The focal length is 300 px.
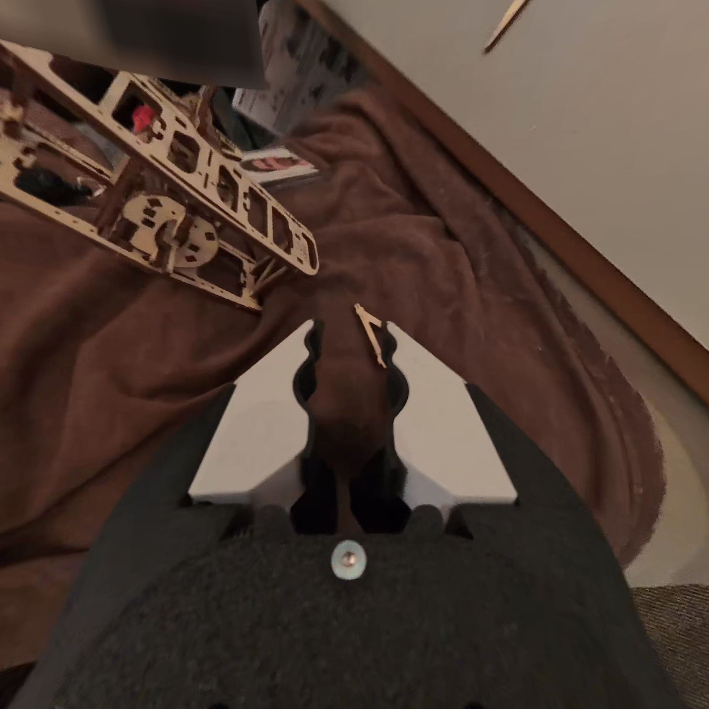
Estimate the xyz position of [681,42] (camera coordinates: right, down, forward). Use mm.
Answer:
(186, -177, 169)

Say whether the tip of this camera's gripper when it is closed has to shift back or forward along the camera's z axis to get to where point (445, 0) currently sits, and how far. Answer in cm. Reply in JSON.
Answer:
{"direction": "forward", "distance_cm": 8.3}

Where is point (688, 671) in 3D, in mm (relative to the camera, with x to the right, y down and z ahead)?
(697, 662, 620)

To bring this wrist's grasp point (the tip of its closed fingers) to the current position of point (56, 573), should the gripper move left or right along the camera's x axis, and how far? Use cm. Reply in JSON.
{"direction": "left", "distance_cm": 14.2}

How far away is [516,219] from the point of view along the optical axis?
0.212 metres

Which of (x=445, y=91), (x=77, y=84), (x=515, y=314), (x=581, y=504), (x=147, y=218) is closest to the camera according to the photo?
(x=581, y=504)

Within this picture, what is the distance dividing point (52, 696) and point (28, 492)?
0.471 feet

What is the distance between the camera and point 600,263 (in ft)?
0.533

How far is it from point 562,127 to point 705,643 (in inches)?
41.30

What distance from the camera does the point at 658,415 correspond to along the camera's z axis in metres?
0.171

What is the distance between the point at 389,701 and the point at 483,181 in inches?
10.06

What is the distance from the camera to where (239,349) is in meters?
0.147

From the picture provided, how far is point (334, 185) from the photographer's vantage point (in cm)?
21.9

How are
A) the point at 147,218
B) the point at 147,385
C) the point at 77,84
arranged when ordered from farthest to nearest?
1. the point at 147,385
2. the point at 147,218
3. the point at 77,84

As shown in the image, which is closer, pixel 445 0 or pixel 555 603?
pixel 555 603

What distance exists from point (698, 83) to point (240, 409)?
28.4 centimetres

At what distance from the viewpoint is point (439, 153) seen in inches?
9.24

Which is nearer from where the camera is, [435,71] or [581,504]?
[581,504]

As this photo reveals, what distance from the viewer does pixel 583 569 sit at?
0.052 m

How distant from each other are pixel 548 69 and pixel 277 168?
0.194 meters

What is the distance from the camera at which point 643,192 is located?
16.0cm

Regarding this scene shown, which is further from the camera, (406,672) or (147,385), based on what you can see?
(147,385)

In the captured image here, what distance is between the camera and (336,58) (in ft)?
2.049

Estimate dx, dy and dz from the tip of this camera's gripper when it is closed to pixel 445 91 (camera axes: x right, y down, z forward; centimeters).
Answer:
(6.8, -17.8, 6.5)

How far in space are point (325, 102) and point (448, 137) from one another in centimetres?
67.0

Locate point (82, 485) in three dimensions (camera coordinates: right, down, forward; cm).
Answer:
(-12.6, 6.0, 13.7)

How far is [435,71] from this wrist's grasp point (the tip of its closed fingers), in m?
0.220
